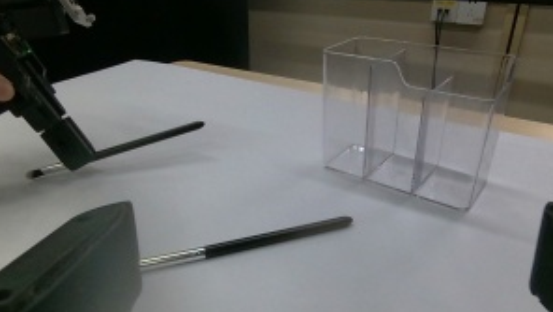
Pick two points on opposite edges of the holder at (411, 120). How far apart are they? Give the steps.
True size ≈ 11.7 cm
Edge pixels: (400, 192), (421, 44)
Size in pixels = √((421 - 400)² + (192 - 44)²) = 149 px
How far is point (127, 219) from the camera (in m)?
0.08
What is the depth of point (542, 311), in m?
0.22
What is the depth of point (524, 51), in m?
1.32
